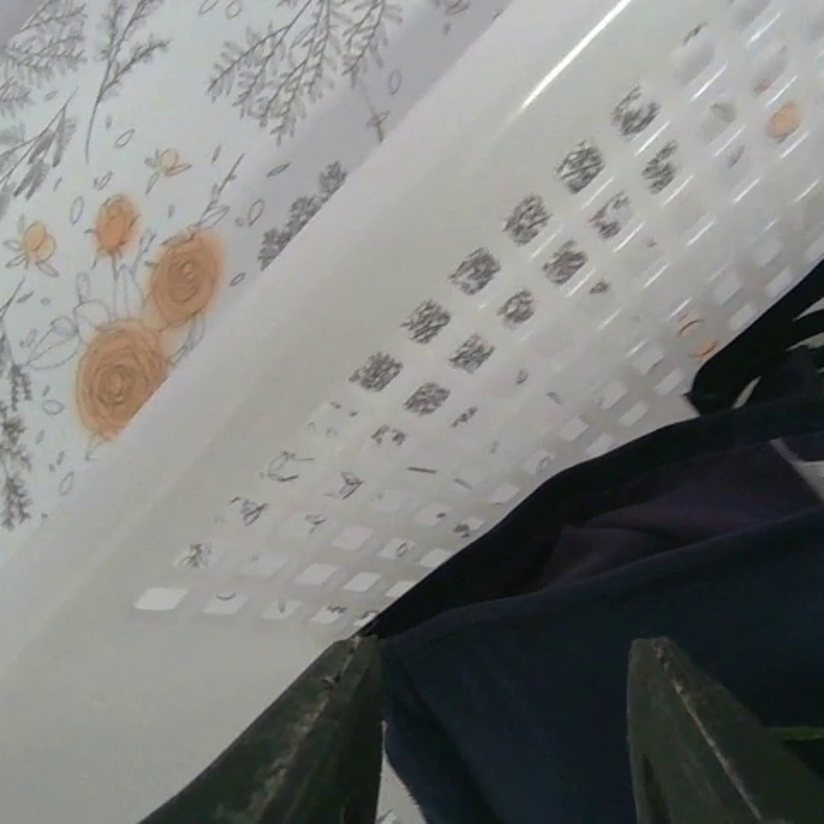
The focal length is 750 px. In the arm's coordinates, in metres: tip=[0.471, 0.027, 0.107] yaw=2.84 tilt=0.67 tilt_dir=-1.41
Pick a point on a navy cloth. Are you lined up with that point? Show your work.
Navy cloth: pixel (821, 605)
Spot straight below the gripper: (583, 632)
Gap right in the picture ≈ 0.040 m
Gap up in the picture ≈ 0.006 m
Picture right, in the arm's axes = (cos(yaw), sin(yaw)) = (cos(2.84), sin(2.84)) = (-0.955, 0.297)
Picture up, in the arm's axes = (-sin(yaw), cos(yaw)) = (-0.297, -0.955)
Move = gap right × picture right + gap up × picture up = 0.040 × (-0.955, 0.297) + 0.006 × (-0.297, -0.955) = (-0.040, 0.006) m
Target = tip + move = (0.471, 0.027) + (-0.040, 0.006) = (0.431, 0.033) m
Distance to move = √((-0.040)² + 0.006²) = 0.040 m
Lined up (within 0.02 m)? 0.040 ≥ 0.02, so no
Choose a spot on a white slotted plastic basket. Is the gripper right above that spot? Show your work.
White slotted plastic basket: pixel (654, 146)
Spot straight below the gripper: (583, 632)
Gap right in the picture ≈ 0.021 m
Gap up in the picture ≈ 0.076 m
Picture right, in the arm's axes = (cos(yaw), sin(yaw)) = (cos(2.84), sin(2.84)) = (-0.955, 0.297)
Picture up, in the arm's axes = (-sin(yaw), cos(yaw)) = (-0.297, -0.955)
Move = gap right × picture right + gap up × picture up = 0.021 × (-0.955, 0.297) + 0.076 × (-0.297, -0.955) = (-0.043, -0.066) m
Target = tip + move = (0.471, 0.027) + (-0.043, -0.066) = (0.428, -0.039) m
Distance to move = √((-0.043)² + (-0.066)²) = 0.079 m
Lined up (within 0.02 m)? 0.079 ≥ 0.02, so no
